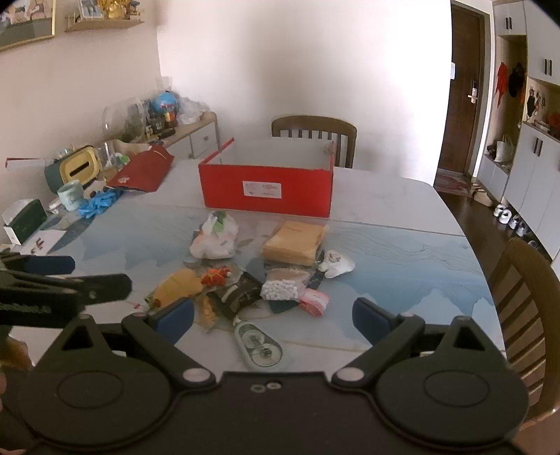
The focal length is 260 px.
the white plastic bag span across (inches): 2.5
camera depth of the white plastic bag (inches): 16.4
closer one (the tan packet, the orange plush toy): orange plush toy
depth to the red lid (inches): 27.9
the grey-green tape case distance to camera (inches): 11.5
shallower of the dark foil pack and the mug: dark foil pack
